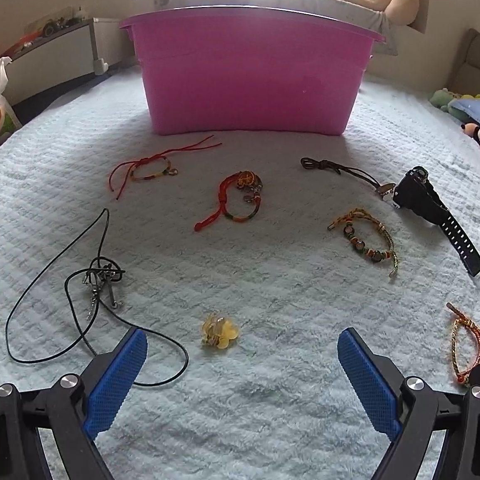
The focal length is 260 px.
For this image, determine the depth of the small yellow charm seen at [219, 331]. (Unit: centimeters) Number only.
14.9
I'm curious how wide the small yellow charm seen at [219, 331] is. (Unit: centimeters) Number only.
2.4
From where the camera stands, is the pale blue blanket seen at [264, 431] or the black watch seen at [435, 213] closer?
pale blue blanket
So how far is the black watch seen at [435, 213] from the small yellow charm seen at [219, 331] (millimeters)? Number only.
245
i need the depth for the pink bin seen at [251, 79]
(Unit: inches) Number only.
10.7
